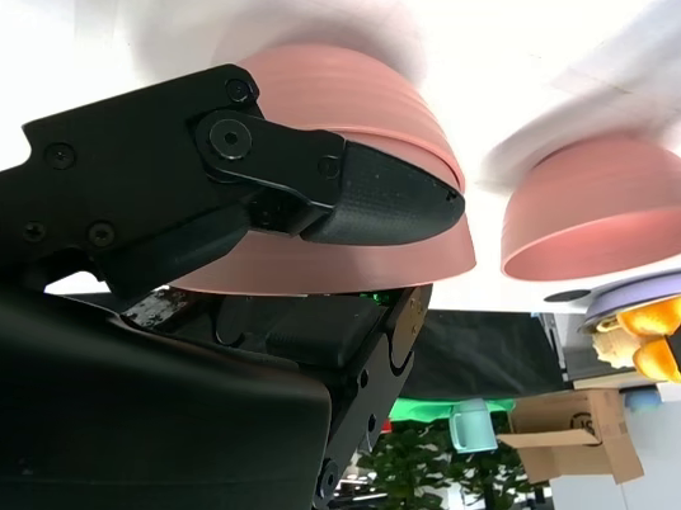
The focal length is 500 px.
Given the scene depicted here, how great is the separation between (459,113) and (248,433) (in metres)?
0.213

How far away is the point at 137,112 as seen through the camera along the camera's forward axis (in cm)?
7.7

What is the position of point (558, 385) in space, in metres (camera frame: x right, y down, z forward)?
(0.446, 0.267, 1.019)

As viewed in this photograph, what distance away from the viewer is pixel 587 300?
669 mm

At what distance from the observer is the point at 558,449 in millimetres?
2017

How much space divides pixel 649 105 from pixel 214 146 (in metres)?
0.261

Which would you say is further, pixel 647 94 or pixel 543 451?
pixel 543 451

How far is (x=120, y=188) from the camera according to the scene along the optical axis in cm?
7.4

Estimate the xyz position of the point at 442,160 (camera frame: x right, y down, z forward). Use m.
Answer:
(0.034, -0.031, 0.166)

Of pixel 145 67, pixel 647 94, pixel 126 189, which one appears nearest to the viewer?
pixel 126 189

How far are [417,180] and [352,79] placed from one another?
67 mm

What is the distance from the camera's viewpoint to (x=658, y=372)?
56.1cm

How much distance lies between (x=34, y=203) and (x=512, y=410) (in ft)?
7.423

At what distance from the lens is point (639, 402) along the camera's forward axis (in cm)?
201.9

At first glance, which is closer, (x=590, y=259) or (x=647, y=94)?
(x=647, y=94)

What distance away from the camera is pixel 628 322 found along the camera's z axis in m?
0.590

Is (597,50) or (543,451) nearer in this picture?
(597,50)

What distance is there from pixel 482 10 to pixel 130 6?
0.124 meters

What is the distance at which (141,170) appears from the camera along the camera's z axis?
7.6 cm

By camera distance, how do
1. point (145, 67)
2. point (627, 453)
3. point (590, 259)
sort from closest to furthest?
point (145, 67), point (590, 259), point (627, 453)

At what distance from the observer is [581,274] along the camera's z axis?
33.6 cm

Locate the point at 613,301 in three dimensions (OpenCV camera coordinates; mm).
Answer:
(330, 56, 601)

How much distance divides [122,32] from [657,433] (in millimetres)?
2349
